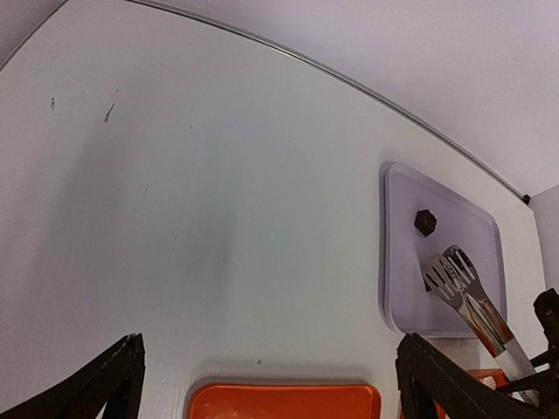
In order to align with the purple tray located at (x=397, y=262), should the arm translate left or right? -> right
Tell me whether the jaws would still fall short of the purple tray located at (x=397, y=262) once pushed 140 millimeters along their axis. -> Yes.
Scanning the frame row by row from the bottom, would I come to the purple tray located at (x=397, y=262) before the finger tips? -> No.
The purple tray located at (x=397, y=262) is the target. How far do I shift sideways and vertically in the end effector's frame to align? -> Right by 144 millimeters and down by 107 millimeters.
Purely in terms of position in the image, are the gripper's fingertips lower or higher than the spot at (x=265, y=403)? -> Higher.
